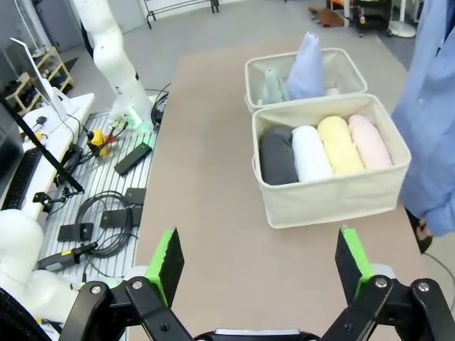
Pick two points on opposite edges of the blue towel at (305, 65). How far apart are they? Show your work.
True size ≈ 8.0 cm
Opposite edges: (292, 67), (323, 64)
Size in the image = √((323 - 292)² + (67 - 64)²) = 31 px
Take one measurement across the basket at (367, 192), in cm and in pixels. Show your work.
True size ≈ 26.4 cm
Opposite edges: (323, 98), (339, 220)
Size in the image = √((339 - 323)² + (220 - 98)²) = 123 px
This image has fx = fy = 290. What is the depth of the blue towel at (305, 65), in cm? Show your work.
Distance = focal length × true size / size in the image = 290 × 8.0 / 31 = 74.8 cm
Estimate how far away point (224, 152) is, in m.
0.742
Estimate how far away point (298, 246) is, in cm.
54.8
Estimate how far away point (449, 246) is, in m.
1.303
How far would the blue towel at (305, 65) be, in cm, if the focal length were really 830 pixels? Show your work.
Distance = focal length × true size / size in the image = 830 × 8.0 / 31 = 214.2 cm
